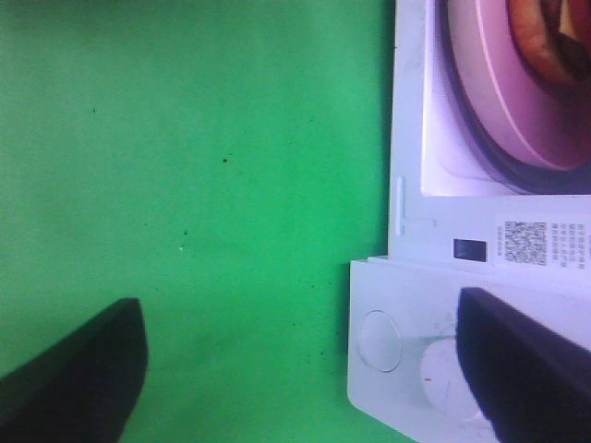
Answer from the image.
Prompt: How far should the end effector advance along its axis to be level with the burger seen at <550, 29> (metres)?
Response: Close to 0.247 metres.

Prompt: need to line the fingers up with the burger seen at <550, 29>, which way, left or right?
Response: Right!

